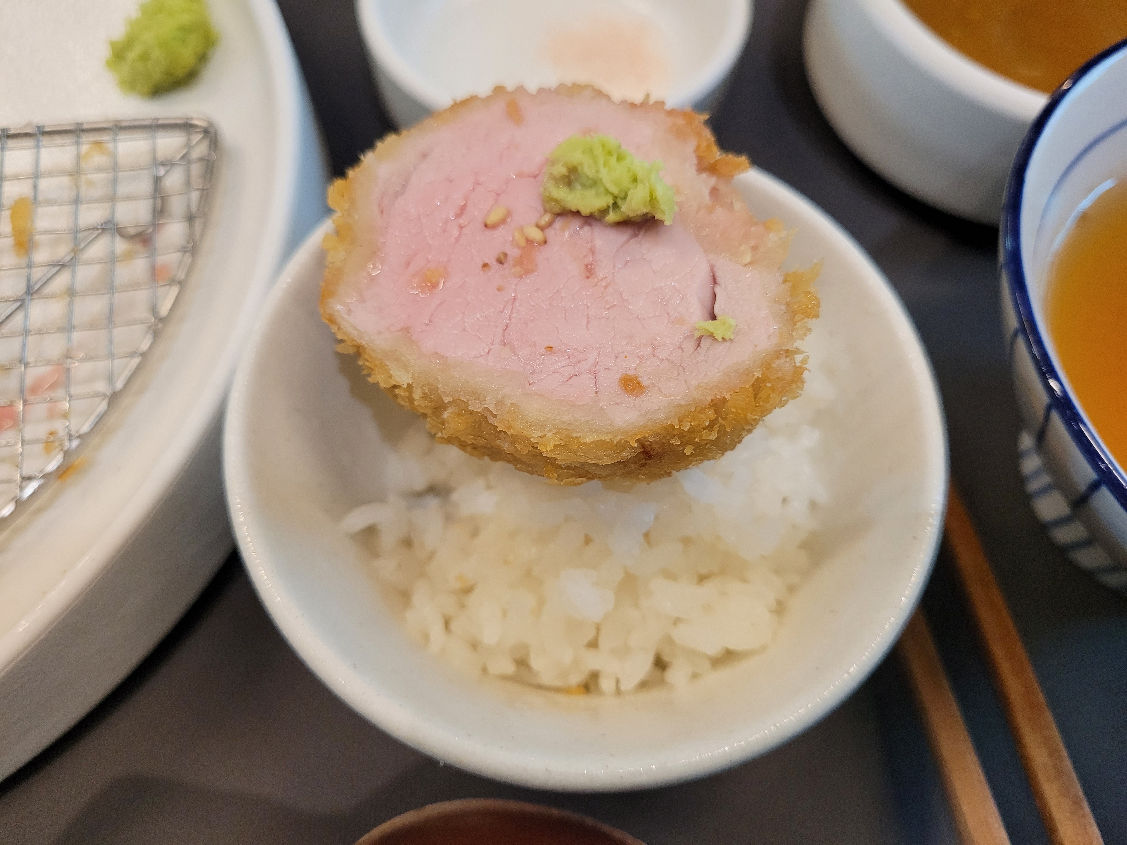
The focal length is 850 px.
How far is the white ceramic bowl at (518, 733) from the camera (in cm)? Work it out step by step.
Edges: (223, 476), (949, 476)
Real size: about 13.1 cm
Size in the image = 949 - 223 = 726 px
Depth = focal length * real size / size in the image = 850 * 13.1 / 726 = 15.3 cm
